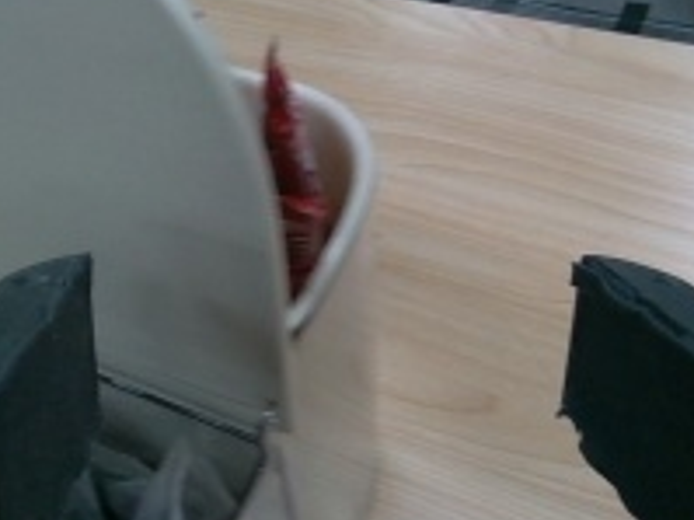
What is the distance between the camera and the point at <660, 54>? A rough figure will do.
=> around 412 millimeters
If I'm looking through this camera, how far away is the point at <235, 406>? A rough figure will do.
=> around 139 millimeters
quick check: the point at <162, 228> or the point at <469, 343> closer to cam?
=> the point at <162, 228>
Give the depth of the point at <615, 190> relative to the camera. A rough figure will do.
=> around 346 millimeters
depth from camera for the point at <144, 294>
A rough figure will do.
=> around 131 millimeters
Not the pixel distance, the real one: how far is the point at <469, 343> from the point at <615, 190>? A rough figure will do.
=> around 107 millimeters
